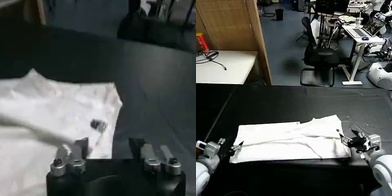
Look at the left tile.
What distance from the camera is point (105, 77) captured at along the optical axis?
414 mm

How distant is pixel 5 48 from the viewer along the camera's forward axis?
0.484 meters

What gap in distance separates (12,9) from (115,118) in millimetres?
1133

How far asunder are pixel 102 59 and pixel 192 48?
2.799 m

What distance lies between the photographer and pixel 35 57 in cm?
45.7

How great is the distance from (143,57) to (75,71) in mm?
208

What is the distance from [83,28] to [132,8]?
5.364ft

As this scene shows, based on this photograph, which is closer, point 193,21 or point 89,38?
point 89,38

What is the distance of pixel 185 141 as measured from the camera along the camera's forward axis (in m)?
0.288

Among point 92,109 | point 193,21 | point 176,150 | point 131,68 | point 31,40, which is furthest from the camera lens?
point 193,21

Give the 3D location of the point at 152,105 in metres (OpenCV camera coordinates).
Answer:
(0.110, 0.016, 0.349)

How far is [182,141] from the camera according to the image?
287mm

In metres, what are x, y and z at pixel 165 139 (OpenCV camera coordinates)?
(0.114, 0.070, 0.289)

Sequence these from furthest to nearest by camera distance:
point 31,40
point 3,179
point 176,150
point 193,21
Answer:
1. point 193,21
2. point 31,40
3. point 176,150
4. point 3,179

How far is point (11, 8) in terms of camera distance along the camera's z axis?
1.077 meters

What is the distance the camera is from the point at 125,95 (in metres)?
0.366

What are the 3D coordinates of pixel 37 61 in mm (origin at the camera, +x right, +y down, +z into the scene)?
(-155, -94, 446)

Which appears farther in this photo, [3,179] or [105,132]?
[105,132]

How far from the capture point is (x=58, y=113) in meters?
0.299

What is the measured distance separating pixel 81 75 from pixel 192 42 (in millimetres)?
3151

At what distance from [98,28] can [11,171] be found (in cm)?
307.4

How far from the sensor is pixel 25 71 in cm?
40.8

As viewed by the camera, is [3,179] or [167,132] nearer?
[3,179]
